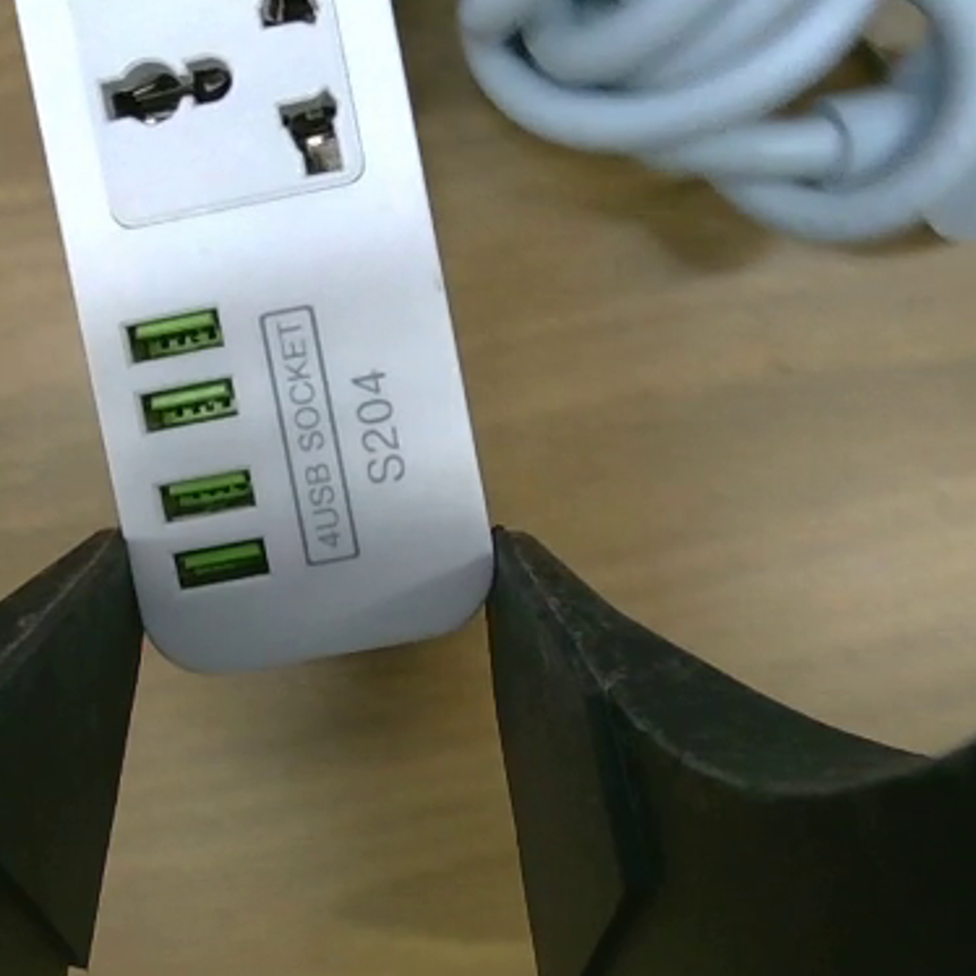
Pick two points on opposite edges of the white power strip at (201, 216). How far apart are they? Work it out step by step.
Actual size ~ 4.7 cm
Edges: (66, 244), (422, 173)
Size in the image = sqrt((422 - 66)**2 + (244 - 173)**2) = 363 px
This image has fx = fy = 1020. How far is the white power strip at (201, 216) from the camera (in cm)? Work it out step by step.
Depth = focal length * actual size / size in the image = 1020 * 4.7 / 363 = 13.2 cm
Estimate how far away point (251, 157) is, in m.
0.131
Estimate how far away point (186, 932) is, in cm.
18.7
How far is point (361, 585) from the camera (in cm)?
13.7
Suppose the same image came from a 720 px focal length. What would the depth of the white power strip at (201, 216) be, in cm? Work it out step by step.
Depth = focal length * actual size / size in the image = 720 * 4.7 / 363 = 9.3 cm
